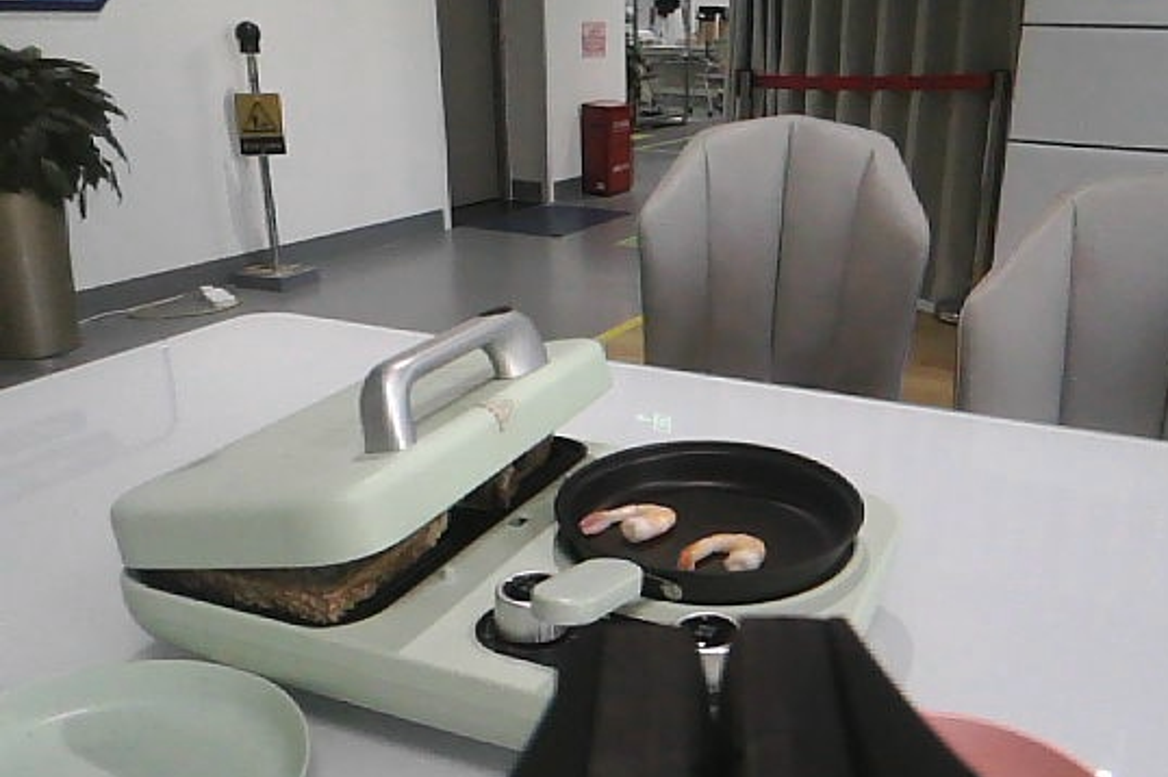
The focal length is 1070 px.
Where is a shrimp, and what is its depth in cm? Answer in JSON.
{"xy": [745, 552], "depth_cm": 53.9}
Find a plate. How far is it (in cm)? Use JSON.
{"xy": [153, 775], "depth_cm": 46.7}
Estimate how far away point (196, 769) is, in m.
0.469
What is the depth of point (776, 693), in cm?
9.8
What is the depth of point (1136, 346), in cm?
129.1
